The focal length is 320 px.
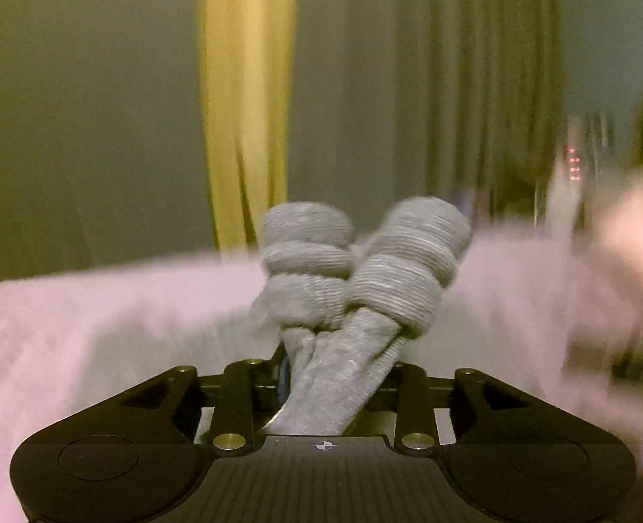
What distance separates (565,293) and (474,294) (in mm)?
157

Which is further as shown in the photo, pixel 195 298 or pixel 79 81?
pixel 79 81

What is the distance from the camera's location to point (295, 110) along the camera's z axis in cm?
96.0

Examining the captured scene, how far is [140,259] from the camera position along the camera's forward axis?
3.432ft

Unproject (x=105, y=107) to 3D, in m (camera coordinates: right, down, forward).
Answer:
(-0.680, -0.496, 0.763)

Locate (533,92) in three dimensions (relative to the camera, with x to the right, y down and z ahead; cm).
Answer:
(91.8, -75.4, 103.7)

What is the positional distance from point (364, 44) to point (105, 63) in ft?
2.753

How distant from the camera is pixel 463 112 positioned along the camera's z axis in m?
1.036

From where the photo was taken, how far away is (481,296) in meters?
0.379

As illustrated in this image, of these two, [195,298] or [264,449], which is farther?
[195,298]

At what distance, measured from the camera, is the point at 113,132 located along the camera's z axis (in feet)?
2.667

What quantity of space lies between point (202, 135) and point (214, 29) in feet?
1.167

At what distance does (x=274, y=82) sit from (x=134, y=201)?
60.3 centimetres

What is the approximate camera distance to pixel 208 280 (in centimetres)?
41.7

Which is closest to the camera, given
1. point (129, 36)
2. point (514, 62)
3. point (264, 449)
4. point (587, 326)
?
point (264, 449)

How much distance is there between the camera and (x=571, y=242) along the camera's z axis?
508 mm

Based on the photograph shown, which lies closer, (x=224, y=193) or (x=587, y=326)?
(x=587, y=326)

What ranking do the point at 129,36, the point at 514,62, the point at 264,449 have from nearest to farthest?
the point at 264,449
the point at 129,36
the point at 514,62

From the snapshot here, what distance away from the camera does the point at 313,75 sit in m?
0.917

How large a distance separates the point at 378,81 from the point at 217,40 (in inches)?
21.42

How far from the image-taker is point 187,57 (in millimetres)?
779

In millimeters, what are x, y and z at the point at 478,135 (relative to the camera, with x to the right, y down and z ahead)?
(604, -494, 1078)

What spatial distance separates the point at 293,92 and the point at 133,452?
3.468ft
